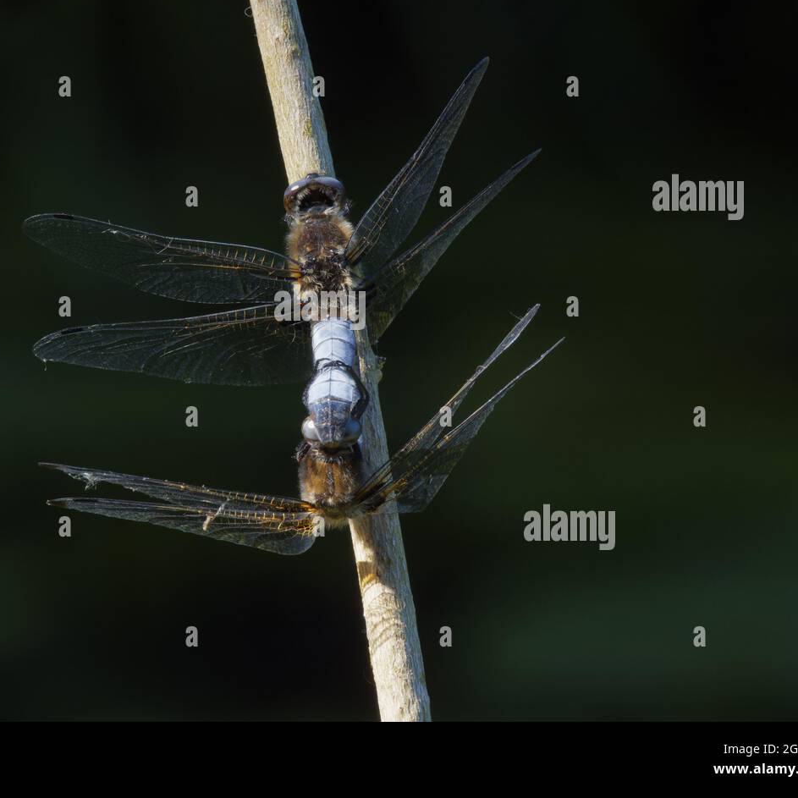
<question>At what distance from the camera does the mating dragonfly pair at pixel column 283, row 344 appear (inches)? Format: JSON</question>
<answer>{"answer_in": 9.0}</answer>
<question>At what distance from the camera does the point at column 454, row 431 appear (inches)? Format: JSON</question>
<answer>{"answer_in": 7.8}</answer>
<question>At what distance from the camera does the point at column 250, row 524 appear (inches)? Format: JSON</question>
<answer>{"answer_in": 8.0}</answer>
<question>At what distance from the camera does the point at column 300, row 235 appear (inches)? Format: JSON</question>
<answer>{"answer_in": 8.8}</answer>
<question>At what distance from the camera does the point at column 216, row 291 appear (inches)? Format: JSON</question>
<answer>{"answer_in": 9.2}</answer>
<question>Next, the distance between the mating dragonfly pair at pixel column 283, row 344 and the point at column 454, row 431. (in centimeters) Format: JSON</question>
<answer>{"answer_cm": 3.8}</answer>
